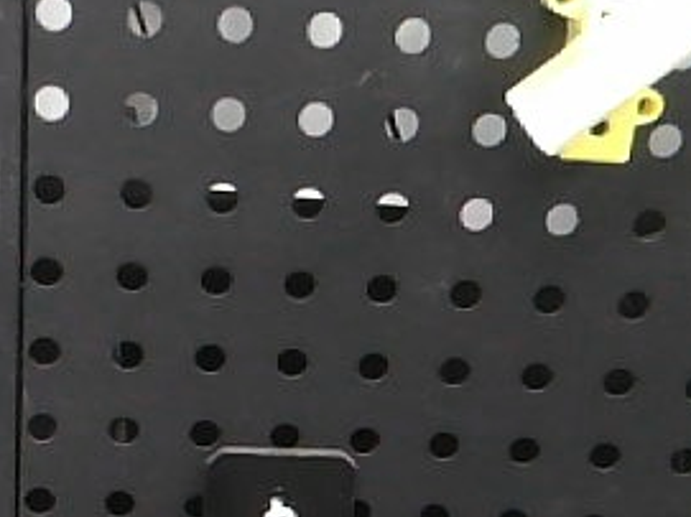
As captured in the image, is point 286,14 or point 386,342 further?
point 386,342

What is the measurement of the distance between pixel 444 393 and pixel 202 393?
0.05 meters

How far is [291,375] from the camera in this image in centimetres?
24.7

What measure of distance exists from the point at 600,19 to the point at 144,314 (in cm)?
9.5

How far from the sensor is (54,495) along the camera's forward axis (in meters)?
0.24

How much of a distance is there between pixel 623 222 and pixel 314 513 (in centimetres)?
8.0

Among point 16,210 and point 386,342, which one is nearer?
point 16,210

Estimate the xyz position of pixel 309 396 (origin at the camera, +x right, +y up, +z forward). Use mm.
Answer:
(-7, -26, 240)

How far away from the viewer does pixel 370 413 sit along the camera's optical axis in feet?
0.80

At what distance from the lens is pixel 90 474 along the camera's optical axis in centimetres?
23.9

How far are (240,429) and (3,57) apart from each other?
0.08 metres

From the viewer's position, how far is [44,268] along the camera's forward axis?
23.1 cm

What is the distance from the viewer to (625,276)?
0.24 m

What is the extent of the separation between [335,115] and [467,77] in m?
0.02

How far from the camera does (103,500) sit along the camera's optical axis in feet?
0.79

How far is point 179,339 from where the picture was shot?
233mm

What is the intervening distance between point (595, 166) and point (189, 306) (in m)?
0.08

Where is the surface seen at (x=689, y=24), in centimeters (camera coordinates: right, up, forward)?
(5.4, 3.7, 20.9)

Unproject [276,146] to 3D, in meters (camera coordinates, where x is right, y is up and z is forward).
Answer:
(-0.012, 0.020, 0.224)

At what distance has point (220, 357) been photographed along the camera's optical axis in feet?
0.80
